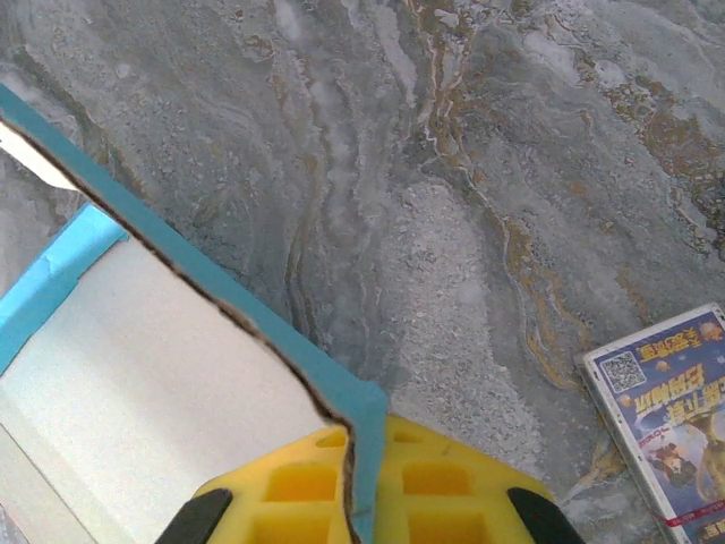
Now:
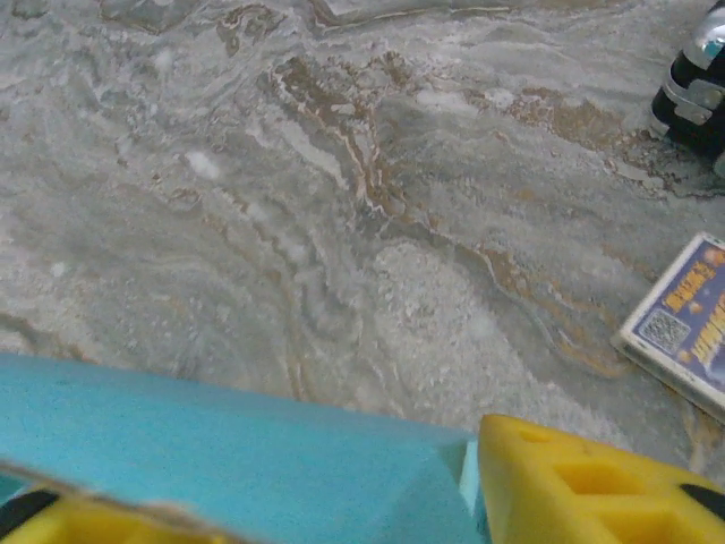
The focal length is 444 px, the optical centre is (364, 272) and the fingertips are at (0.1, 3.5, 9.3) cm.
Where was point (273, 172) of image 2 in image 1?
[350, 58]
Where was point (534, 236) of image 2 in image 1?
[562, 232]
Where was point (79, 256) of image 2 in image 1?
[145, 66]
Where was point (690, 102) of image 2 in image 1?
out of view
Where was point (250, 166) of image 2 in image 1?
[332, 41]
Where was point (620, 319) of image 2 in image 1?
[594, 343]
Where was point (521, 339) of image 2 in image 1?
[499, 319]
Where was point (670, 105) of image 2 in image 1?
out of view
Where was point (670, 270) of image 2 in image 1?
[664, 322]
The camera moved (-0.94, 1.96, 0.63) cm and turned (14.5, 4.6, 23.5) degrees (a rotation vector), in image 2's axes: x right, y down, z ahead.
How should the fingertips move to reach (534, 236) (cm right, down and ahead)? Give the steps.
Match in image 1: (562, 232)
Lens distortion: small
With the camera's turn undone = (562, 232) rotated by (-14.5, -4.6, -23.5) degrees = (511, 275)
Shift in y = 275 - 236 = 39 px
Pixels from centre = 275 - 272 = 3 px
Depth = (focal length * move down - pixels from centre * move ahead) / shift = (444 * 1.96 - 3 * 0.63) / 39 = (870.24 - 1.89) / 39 = 868.35 / 39 = 22.3 cm
Right of the camera = (x - centre x) * depth / focal length = (534 - 364) * 22.3 / 444 = 8.5 cm
Down from the camera = (y - centre y) * depth / focal length = (236 - 272) * 22.3 / 444 = -1.8 cm
Offset = (right, down, depth) - fingertips = (8.5, -1.8, 22.3) - (0.1, 3.5, 9.3) = (8.4, -5.3, 13.0) cm
Would the fingertips close on that exact spot? no
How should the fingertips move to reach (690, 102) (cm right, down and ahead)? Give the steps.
Match in image 1: out of view, so can't triangulate
Depth by eye ≈ 19.0 cm
Right of the camera ≈ 14.2 cm
Down from the camera ≈ -7.4 cm
Offset = (right, down, depth) - fingertips = (14.2, -7.4, 19.0) - (0.1, 3.5, 9.3) = (14.1, -10.9, 9.7) cm
Would the fingertips close on that exact spot? no
